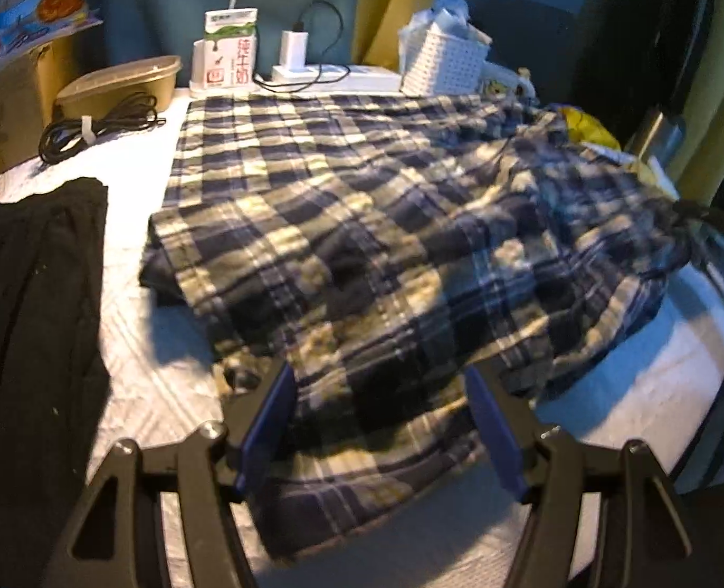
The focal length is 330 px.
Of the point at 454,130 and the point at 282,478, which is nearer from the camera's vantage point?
the point at 282,478

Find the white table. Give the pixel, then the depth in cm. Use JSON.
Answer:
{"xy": [159, 399], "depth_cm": 11.5}

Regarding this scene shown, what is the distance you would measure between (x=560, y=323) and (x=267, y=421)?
0.134 meters

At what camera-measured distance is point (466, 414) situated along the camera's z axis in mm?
117

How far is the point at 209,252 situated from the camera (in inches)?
5.26

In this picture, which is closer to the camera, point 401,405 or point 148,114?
point 401,405

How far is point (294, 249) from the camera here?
5.52 inches

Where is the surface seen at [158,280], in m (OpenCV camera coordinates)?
(-0.090, -0.006, 0.123)

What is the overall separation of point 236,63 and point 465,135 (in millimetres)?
298

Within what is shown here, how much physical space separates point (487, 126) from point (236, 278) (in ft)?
1.057

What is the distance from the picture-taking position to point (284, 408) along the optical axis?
0.097 meters

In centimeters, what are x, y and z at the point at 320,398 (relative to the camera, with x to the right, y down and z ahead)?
(-1.5, 3.8, 11.2)

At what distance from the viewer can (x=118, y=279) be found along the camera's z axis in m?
0.147

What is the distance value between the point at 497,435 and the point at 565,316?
0.089 m

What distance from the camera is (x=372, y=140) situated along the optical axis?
0.876 ft

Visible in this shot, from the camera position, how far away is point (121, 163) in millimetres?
214

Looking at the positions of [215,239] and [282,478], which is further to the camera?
[215,239]

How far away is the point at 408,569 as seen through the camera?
86mm

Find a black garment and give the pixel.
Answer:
(21, 326)

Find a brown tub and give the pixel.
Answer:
[116,86]
